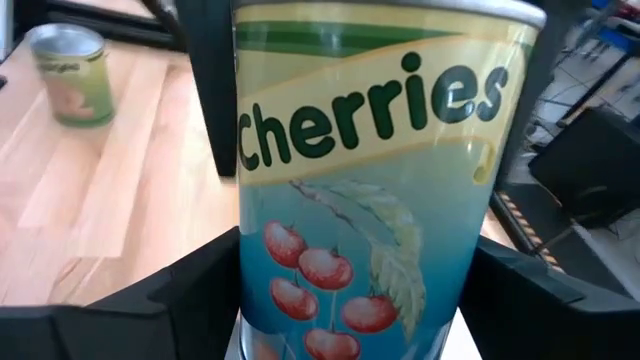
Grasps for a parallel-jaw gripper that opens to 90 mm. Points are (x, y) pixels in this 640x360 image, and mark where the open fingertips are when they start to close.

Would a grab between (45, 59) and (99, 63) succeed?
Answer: No

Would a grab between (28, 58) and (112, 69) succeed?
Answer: Yes

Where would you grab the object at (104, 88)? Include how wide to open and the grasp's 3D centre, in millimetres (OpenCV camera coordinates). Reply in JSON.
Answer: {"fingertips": [[23, 65], [117, 64]], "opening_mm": 88, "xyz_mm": [-283, -136, 373]}

